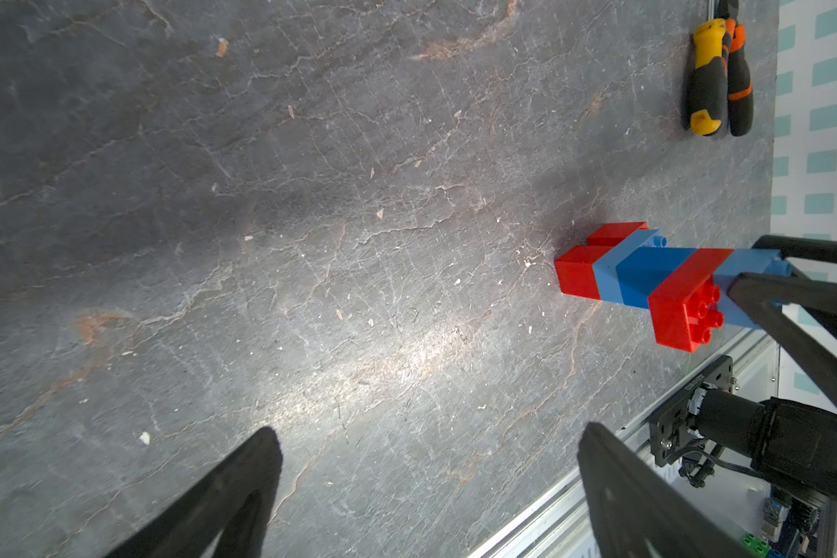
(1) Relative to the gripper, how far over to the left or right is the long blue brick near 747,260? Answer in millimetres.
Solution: right 188 millimetres
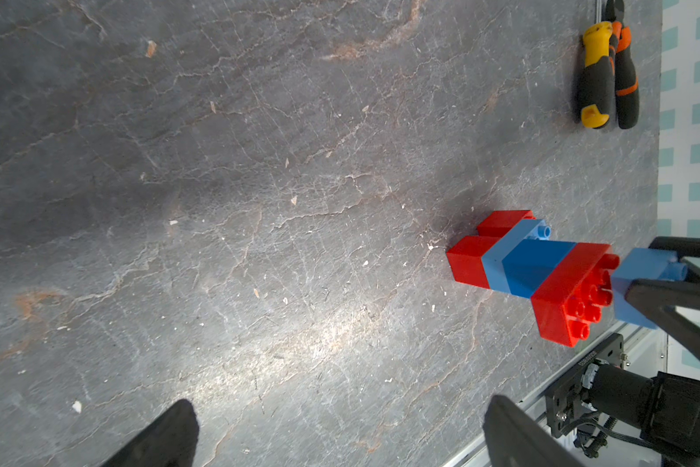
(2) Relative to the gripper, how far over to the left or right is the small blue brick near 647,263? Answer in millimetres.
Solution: right 182 millimetres
